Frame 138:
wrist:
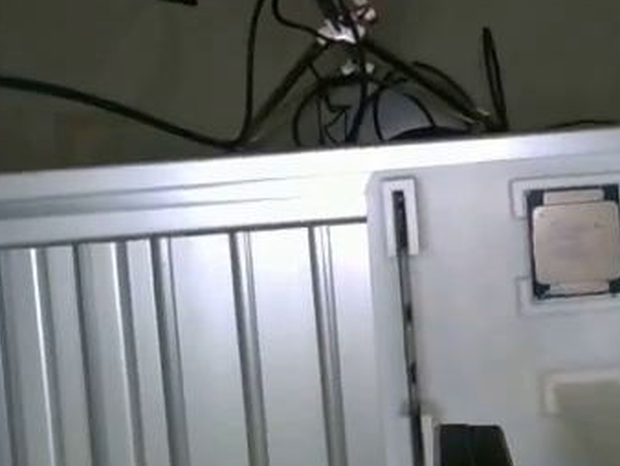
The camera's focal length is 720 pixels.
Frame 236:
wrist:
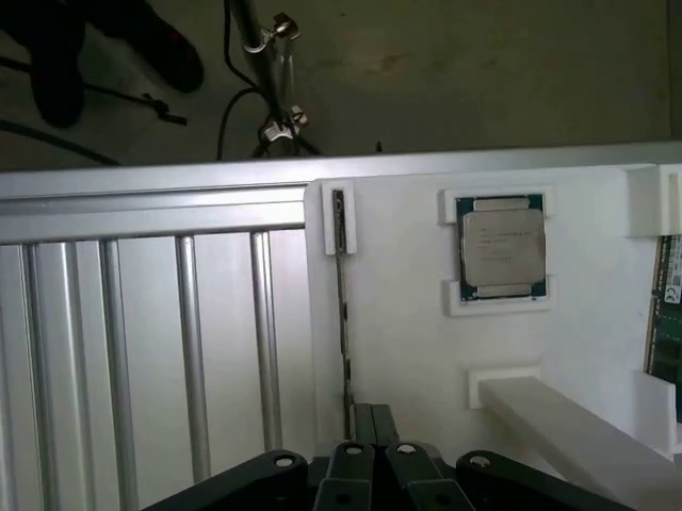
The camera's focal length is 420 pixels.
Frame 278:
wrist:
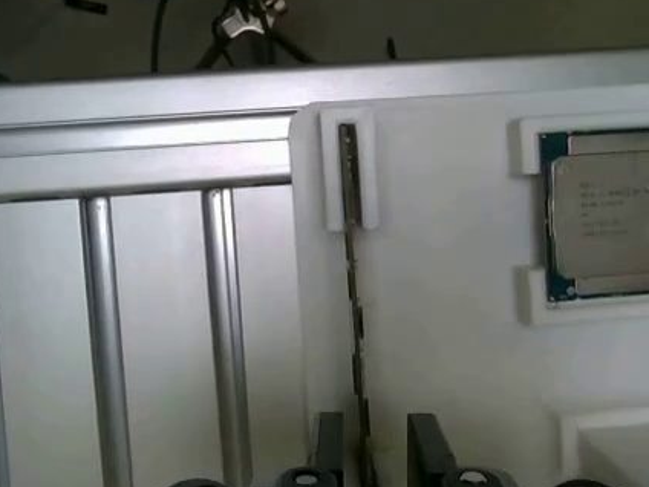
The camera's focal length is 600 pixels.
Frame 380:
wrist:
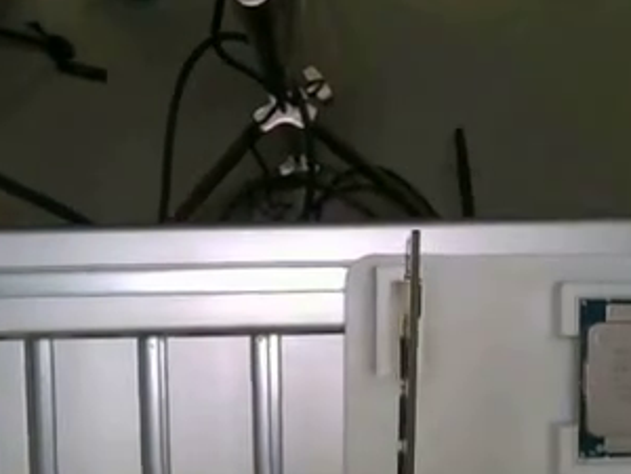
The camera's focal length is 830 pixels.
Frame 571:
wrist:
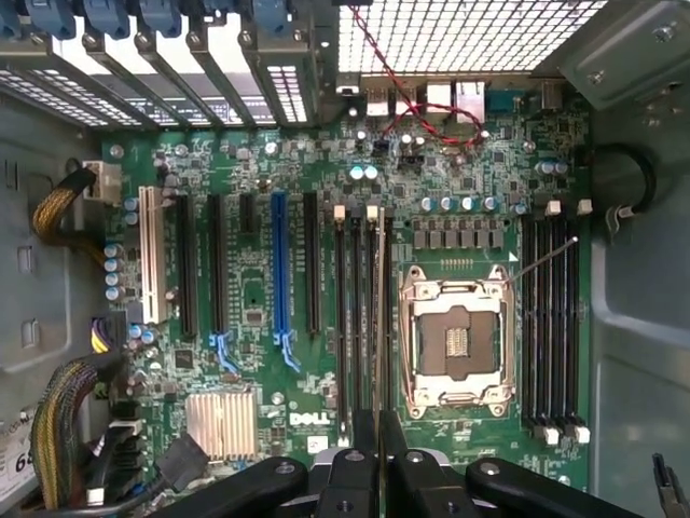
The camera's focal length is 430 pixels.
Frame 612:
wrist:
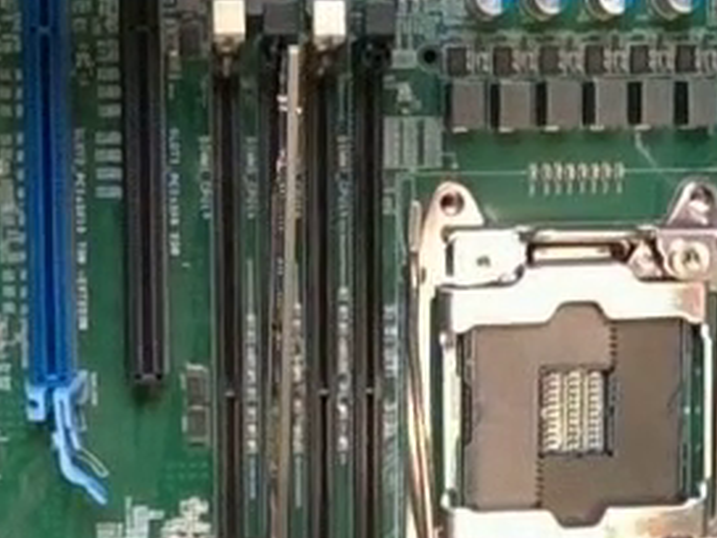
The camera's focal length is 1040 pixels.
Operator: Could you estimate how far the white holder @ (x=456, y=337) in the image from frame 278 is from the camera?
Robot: Roughly 0.194 m.
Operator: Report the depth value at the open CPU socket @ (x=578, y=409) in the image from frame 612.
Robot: Approximately 0.249 m.
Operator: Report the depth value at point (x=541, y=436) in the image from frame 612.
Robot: Depth: 0.248 m.
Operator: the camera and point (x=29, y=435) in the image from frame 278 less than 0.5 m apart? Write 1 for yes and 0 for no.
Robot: 1
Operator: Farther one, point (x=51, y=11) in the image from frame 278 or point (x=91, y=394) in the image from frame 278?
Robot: My answer is point (x=51, y=11) in the image from frame 278.
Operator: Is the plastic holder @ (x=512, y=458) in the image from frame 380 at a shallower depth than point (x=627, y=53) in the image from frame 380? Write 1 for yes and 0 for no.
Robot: 1
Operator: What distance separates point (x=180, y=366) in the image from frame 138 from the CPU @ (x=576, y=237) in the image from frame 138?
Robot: approx 0.205 m
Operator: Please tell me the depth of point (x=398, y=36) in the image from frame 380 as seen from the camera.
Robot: Roughly 1.181 m from the viewpoint.
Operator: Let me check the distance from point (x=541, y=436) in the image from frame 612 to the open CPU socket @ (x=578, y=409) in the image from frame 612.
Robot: Estimated: 0.010 m.
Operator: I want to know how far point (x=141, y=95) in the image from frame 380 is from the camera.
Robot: That's 1.193 m.
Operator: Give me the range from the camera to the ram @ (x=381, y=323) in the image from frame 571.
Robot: Around 0.283 m.
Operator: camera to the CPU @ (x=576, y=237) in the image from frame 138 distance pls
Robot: Approximately 0.326 m.
